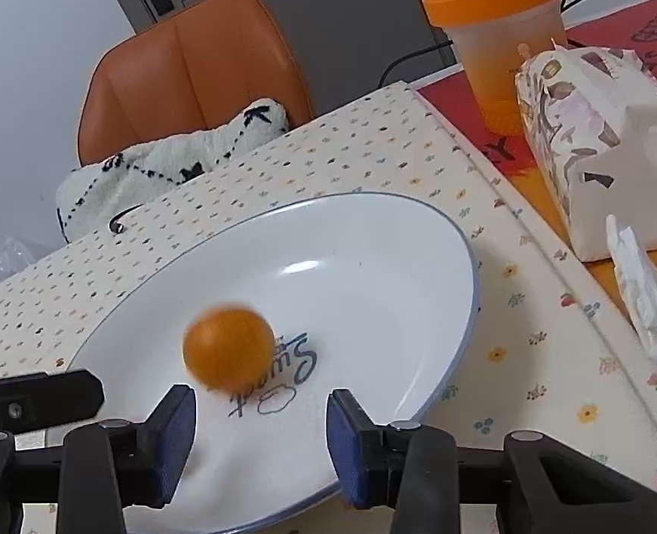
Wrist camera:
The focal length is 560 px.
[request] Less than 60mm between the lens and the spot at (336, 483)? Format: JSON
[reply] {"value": false}
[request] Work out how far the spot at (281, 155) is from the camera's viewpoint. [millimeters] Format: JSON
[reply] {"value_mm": 503}
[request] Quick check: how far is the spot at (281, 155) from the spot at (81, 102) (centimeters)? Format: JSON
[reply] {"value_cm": 136.5}
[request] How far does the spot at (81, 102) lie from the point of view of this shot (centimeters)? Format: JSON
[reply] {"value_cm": 158.6}
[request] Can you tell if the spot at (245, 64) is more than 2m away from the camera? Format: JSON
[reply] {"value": false}
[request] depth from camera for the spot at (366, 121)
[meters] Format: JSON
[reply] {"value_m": 0.490}
